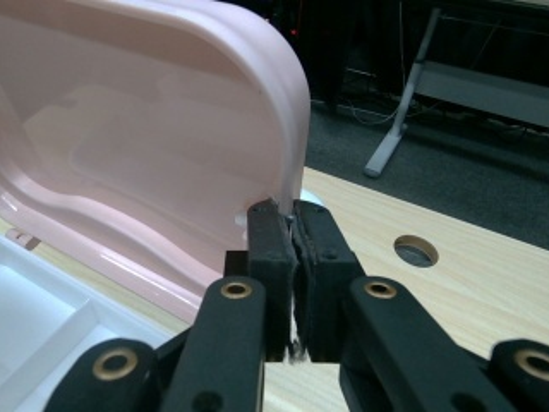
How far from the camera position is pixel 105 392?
1.94 inches

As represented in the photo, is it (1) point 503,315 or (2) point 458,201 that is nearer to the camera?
(1) point 503,315

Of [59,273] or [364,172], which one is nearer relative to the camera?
[59,273]

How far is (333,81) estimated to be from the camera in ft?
6.335

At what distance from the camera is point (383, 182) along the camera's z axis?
5.356 ft

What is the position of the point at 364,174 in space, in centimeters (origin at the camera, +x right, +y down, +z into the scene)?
(39.0, -13.9, 165.5)

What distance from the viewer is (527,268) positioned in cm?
43.3

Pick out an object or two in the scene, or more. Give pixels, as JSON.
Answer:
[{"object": "pink lid", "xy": [127, 129]}]

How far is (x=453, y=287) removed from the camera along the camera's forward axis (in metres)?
0.400

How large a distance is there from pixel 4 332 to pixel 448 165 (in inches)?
73.12

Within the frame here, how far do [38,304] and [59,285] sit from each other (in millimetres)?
23

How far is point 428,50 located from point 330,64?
448mm

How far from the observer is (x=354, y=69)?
6.659 ft

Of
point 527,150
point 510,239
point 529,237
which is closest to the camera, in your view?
point 510,239

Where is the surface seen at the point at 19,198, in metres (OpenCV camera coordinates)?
(-0.173, -0.005, 0.242)

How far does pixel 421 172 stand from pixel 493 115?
0.680 m

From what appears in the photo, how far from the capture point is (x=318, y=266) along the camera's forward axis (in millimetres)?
78

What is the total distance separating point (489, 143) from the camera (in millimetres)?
1973
